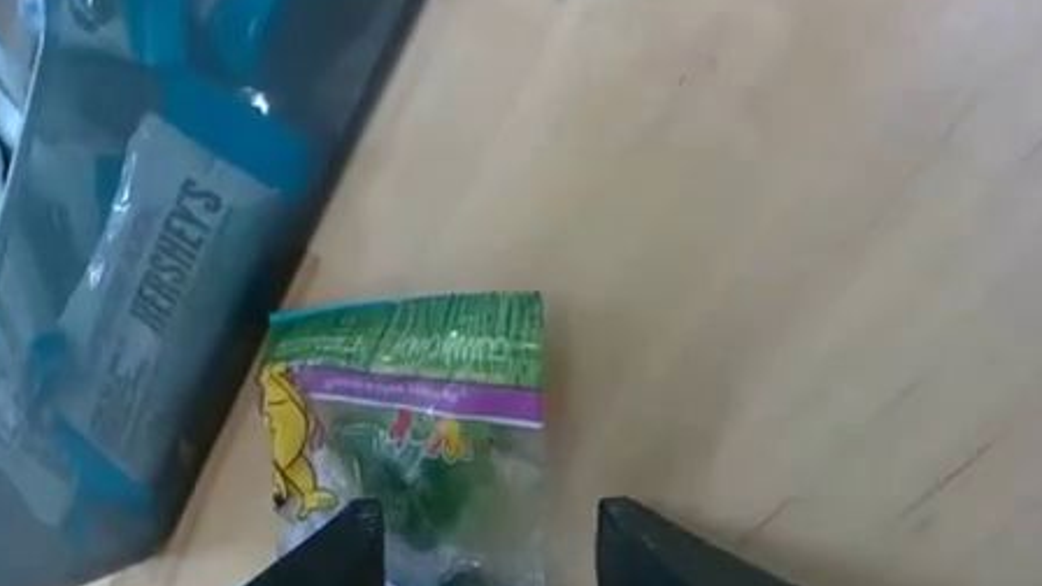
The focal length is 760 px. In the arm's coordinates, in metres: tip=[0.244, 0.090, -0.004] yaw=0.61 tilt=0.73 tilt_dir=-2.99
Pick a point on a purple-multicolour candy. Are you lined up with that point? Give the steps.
Purple-multicolour candy: pixel (415, 522)
Where the gripper would land, going straight down: (505, 527)
Gap right in the picture ≈ -0.014 m
Gap up in the picture ≈ 0.000 m
Picture right, in the arm's axes = (cos(yaw), sin(yaw)) = (cos(0.61), sin(0.61)) = (0.820, 0.573)
Picture up, in the arm's axes = (-sin(yaw), cos(yaw)) = (-0.573, 0.820)
Move = gap right × picture right + gap up × picture up = -0.014 × (0.820, 0.573) + 0.000 × (-0.573, 0.820) = (-0.011, -0.008) m
New position = tip + move = (0.244, 0.090) + (-0.011, -0.008) = (0.233, 0.082) m
Distance to move = √((-0.011)² + (-0.008)²) = 0.014 m
Lined up (within 0.02 m)? 0.014 < 0.02, so yes
